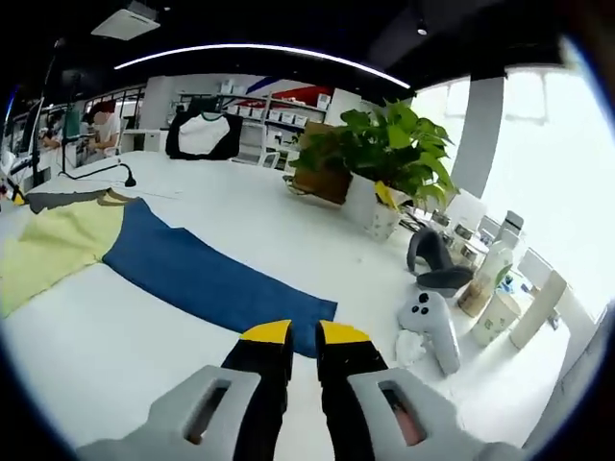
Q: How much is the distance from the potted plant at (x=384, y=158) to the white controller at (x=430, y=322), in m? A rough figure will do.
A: 0.36
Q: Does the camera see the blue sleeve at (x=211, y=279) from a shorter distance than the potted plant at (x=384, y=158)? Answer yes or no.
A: yes
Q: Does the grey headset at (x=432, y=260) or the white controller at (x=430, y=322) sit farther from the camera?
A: grey headset
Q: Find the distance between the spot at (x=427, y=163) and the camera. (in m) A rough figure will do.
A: 0.38
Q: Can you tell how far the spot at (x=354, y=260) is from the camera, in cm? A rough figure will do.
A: 36
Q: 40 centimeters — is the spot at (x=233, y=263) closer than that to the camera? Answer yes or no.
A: yes
